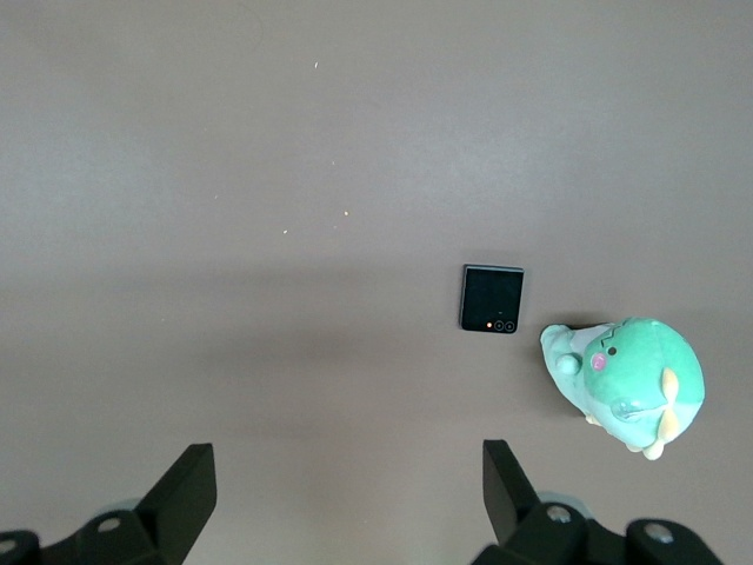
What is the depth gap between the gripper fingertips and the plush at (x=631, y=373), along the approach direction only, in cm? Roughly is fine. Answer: 24 centimetres
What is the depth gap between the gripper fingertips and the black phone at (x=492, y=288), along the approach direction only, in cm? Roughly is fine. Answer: 41 centimetres
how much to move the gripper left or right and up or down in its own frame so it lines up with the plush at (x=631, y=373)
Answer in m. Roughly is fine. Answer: right by 0.24 metres / down by 0.05 metres
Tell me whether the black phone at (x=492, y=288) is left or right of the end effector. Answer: right
